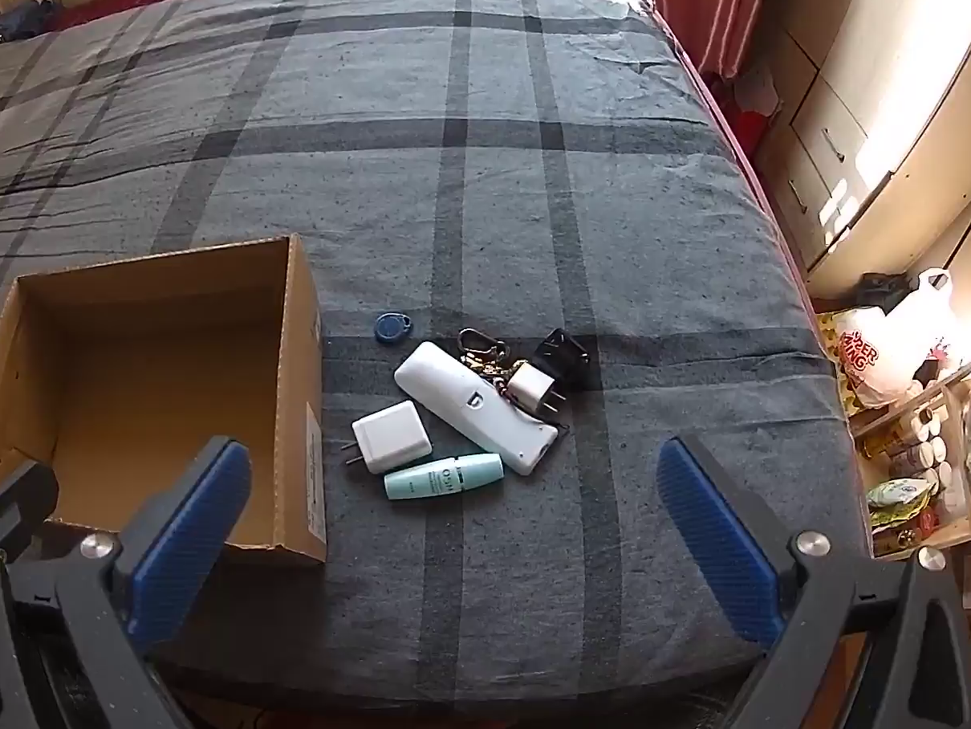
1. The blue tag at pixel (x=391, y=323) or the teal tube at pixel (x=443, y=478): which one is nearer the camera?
teal tube
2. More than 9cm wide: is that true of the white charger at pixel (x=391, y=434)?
No
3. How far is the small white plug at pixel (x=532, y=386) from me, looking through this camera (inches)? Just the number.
15.1
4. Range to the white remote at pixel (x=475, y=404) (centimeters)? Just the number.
38.0
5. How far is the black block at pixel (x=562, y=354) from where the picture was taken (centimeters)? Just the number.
39.0
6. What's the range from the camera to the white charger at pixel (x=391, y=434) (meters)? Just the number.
0.359
